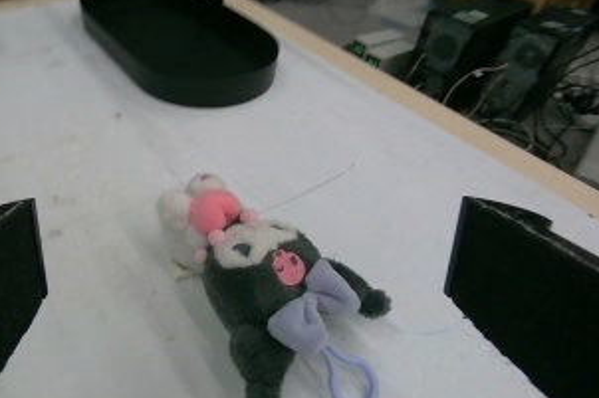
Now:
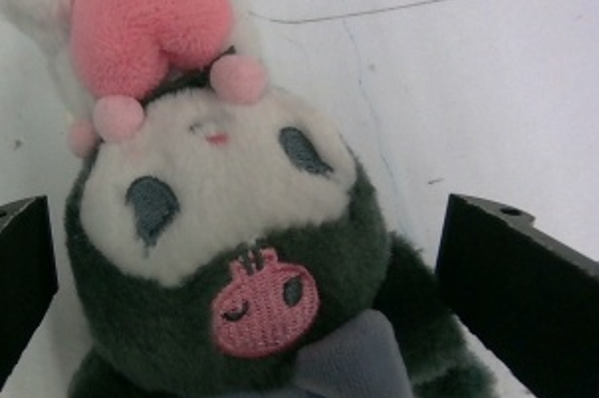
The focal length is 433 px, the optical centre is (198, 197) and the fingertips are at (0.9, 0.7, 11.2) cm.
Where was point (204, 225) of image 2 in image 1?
[260, 247]
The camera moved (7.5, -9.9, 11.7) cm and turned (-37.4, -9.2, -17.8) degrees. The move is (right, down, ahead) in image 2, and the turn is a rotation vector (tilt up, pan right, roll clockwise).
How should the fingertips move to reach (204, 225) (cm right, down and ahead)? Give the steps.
Same point in image 1: (260, 247)
Lens distortion: small
Corrected for the turn = (260, 247) rotated by (37.4, 9.2, 17.8) degrees = (377, -26)
Disparity in y = -26 − 225 = -251 px
Pixels from centre = -26 − 197 = -223 px
Depth = (focal length × move down − pixels from centre × move ahead) / disparity = (433 × (-9.9) − (-223) × 11.7) / (-251) = (-4286.7 − (-2609.1)) / (-251) = -1677.6 / (-251) = 6.7 cm
Right of the camera = (x − centre x) × depth / focal length = (204 − 198) × 6.7 / 433 = 0.1 cm
Down from the camera = (y − centre y) × depth / focal length = (225 − 197) × 6.7 / 433 = 0.4 cm
Offset = (right, down, depth) − fingertips = (0.1, 0.4, 6.7) − (0.9, 0.7, 11.2) = (-0.8, -0.3, -4.5) cm
Between the fingers? maybe
